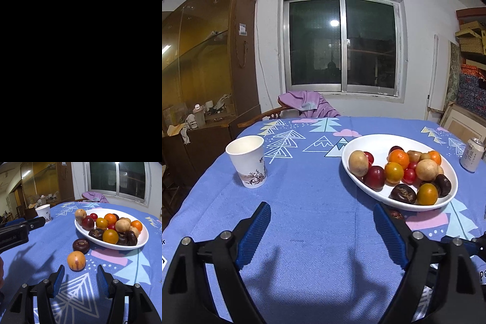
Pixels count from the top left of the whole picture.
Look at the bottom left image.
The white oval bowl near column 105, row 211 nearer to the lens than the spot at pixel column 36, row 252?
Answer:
no
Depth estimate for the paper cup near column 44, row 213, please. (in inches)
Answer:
It's 11.5 inches away.
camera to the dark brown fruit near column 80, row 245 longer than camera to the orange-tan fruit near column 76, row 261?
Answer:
yes
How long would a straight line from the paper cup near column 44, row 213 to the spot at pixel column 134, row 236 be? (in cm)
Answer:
They're about 34.1 centimetres apart.
